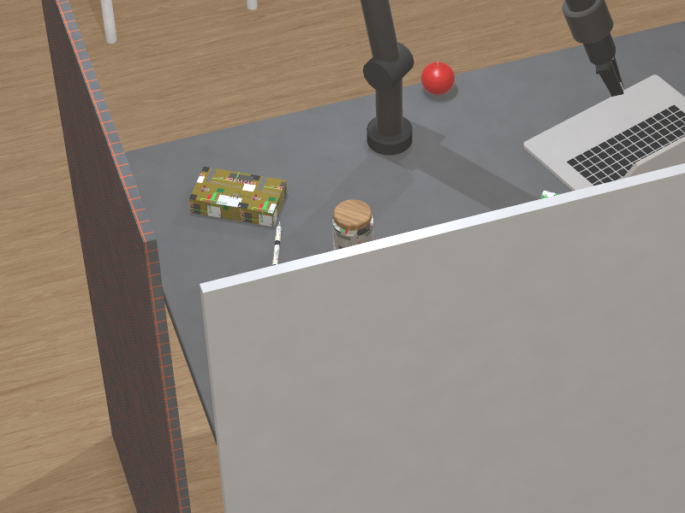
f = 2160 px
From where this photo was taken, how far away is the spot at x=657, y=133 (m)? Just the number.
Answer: 4.05
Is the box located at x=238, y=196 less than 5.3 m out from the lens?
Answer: yes
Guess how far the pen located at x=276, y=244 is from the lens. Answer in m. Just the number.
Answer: 3.88
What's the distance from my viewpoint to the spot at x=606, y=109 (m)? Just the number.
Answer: 4.10
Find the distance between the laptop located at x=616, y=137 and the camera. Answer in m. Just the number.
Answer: 4.05
